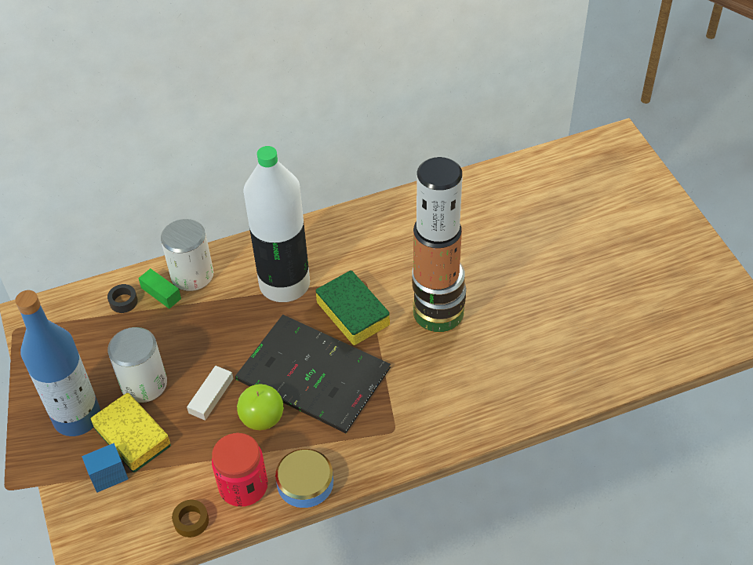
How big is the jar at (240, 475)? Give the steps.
Actual size ~ 11.2 cm
Opposite edges: (232, 434), (246, 506)
Apparent size = sqrt((246 - 232)**2 + (506 - 434)**2) = 73 px
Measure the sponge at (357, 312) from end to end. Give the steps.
Actual size ~ 12.0 cm
Opposite edges: (330, 281), (375, 333)
Apparent size = sqrt((375 - 330)**2 + (333 - 281)**2) = 69 px
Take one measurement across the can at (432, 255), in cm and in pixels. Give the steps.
Actual size ~ 7.1 cm
Opposite edges: (413, 254), (460, 257)
Apparent size = sqrt((460 - 413)**2 + (257 - 254)**2) = 47 px
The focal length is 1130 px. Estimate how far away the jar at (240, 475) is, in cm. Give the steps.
Depth = focal length * actual size / apparent size = 1130 * 11.2 / 73 = 173.4 cm
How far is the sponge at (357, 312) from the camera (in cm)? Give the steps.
Depth = focal length * actual size / apparent size = 1130 * 12.0 / 69 = 196.5 cm
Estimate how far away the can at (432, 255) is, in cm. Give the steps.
Depth = focal length * actual size / apparent size = 1130 * 7.1 / 47 = 170.7 cm
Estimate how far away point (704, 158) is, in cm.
322.3
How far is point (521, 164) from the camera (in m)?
2.110
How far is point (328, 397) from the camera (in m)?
1.787
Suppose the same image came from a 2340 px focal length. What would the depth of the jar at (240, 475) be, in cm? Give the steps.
Depth = focal length * actual size / apparent size = 2340 * 11.2 / 73 = 359.0 cm
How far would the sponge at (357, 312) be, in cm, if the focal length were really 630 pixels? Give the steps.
Depth = focal length * actual size / apparent size = 630 * 12.0 / 69 = 109.6 cm
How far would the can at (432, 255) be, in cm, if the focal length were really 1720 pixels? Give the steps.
Depth = focal length * actual size / apparent size = 1720 * 7.1 / 47 = 259.8 cm
